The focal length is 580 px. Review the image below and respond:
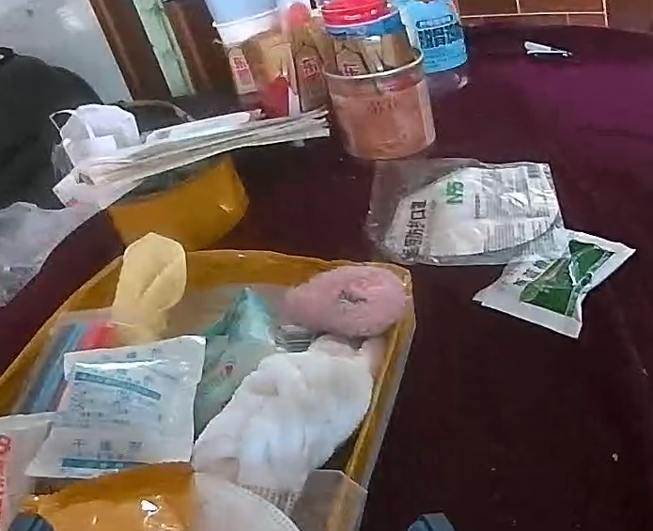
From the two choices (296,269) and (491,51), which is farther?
(491,51)

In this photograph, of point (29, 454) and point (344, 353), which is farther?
point (344, 353)

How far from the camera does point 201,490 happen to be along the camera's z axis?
0.571 ft

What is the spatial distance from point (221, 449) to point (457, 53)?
0.52 metres

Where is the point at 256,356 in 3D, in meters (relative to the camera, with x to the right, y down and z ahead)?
(-0.028, 0.037, 0.231)

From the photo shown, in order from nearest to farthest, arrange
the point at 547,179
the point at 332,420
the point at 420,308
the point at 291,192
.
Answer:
the point at 332,420
the point at 420,308
the point at 547,179
the point at 291,192

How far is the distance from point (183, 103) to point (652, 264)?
1400 mm

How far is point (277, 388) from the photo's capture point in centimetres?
19.7

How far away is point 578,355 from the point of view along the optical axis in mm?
271

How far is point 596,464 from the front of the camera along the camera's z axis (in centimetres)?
22.0

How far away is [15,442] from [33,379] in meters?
0.06

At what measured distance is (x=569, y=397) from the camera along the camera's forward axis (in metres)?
0.25

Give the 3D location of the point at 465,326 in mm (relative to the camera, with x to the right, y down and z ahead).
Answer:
(75, 31, 304)

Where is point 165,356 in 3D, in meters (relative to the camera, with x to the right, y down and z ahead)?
(-0.072, 0.041, 0.251)

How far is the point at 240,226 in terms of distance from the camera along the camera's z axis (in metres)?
0.44

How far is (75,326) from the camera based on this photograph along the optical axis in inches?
10.78

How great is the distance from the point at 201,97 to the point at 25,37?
61.7cm

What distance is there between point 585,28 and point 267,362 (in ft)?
2.23

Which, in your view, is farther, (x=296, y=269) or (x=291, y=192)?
(x=291, y=192)

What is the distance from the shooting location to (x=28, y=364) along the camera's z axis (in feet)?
0.90

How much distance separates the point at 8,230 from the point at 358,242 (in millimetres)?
794

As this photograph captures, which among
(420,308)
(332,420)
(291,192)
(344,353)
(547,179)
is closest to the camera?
(332,420)

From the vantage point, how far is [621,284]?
1.005 feet
